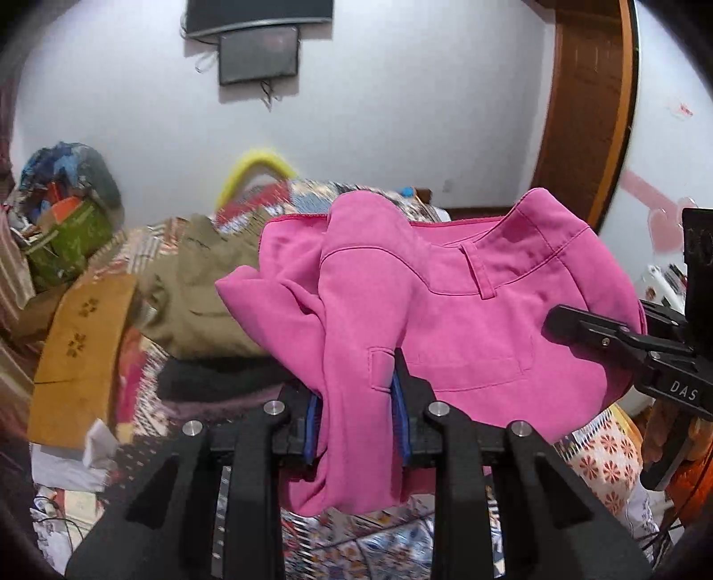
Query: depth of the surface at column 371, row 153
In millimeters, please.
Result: 1512 mm.
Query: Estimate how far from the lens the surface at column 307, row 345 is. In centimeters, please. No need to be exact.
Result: 10 cm.
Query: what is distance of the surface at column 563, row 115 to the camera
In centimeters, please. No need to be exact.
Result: 133 cm.
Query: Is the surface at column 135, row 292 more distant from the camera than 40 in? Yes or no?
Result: No.
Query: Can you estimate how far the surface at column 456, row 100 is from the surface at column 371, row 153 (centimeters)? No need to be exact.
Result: 70 cm.
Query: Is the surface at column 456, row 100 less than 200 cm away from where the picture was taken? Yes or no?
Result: Yes.
